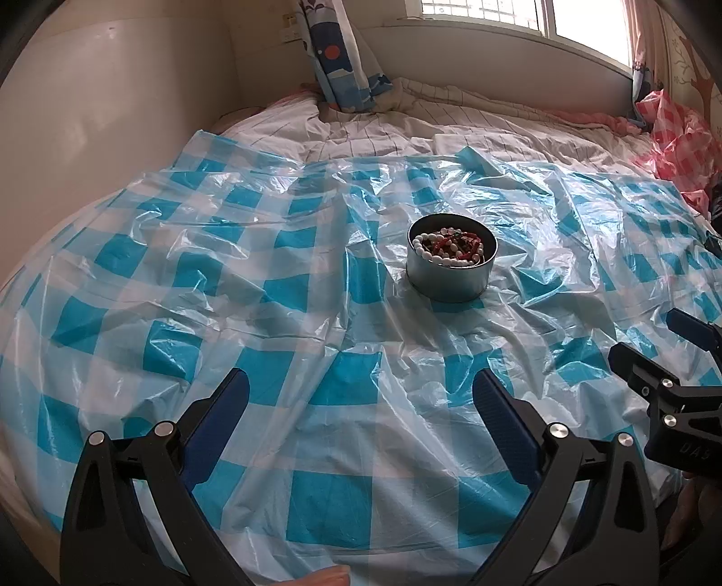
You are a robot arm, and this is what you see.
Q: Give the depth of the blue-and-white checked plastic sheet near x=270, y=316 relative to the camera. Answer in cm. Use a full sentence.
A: The distance from the camera to the blue-and-white checked plastic sheet near x=270, y=316 is 27.3cm.
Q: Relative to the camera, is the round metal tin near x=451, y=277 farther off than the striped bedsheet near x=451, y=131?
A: No.
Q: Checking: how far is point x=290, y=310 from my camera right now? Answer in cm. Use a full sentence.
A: Measured from the camera, point x=290, y=310 is 27.7cm away.
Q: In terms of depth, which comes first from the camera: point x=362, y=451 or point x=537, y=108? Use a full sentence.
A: Of point x=362, y=451 and point x=537, y=108, the shallower in depth is point x=362, y=451.
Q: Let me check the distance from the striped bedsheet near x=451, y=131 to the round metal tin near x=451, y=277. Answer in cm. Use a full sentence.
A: The 3D distance between the striped bedsheet near x=451, y=131 and the round metal tin near x=451, y=277 comes to 61.4cm.
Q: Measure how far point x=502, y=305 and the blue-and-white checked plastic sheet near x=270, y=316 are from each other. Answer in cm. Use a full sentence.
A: The 3D distance between point x=502, y=305 and the blue-and-white checked plastic sheet near x=270, y=316 comes to 23.9cm.
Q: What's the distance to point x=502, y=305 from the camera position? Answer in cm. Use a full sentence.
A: Along the camera's viewing axis, point x=502, y=305 is 26.1cm out.
